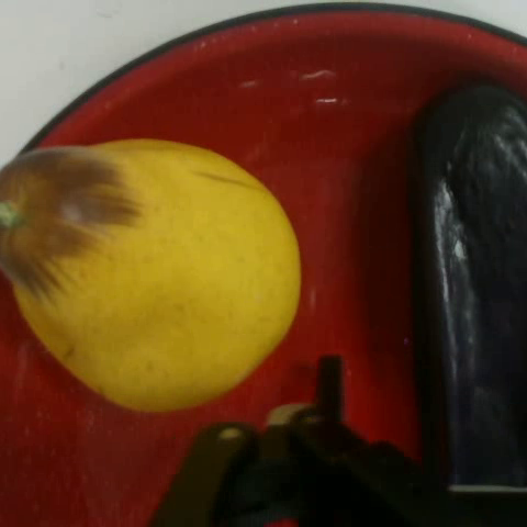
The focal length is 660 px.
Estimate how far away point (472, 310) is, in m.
0.185
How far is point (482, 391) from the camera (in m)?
0.185
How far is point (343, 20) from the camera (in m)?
0.190
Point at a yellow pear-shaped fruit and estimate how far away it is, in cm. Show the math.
Location: (155, 276)
Endpoints: (10, 281), (300, 269)
Apparent span = √((300 − 10)² + (281 − 269)²) = 290 px
Actual span ≈ 7.2 cm
Depth = focal length × actual span / apparent span = 660 × 7.2 / 290 = 16.4 cm
